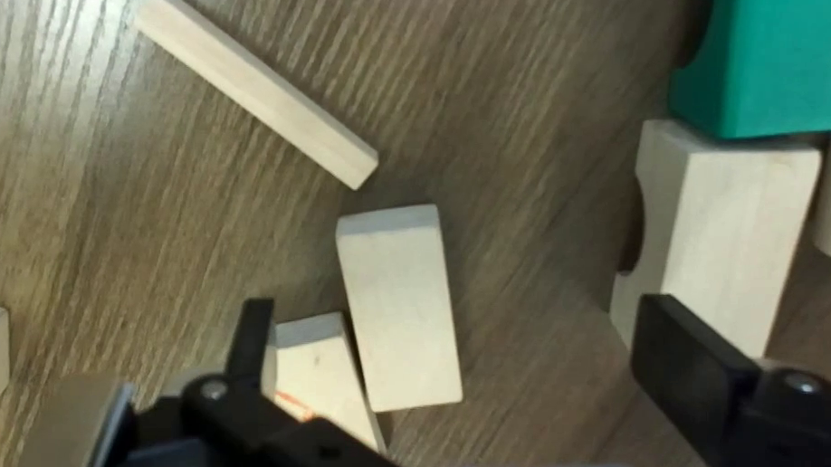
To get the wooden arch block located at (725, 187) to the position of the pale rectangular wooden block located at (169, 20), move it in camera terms 12.8 cm to the left, 4.1 cm up and 0.7 cm forward.
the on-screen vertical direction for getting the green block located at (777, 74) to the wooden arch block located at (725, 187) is down
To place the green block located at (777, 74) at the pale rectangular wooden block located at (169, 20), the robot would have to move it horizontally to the left in the image.
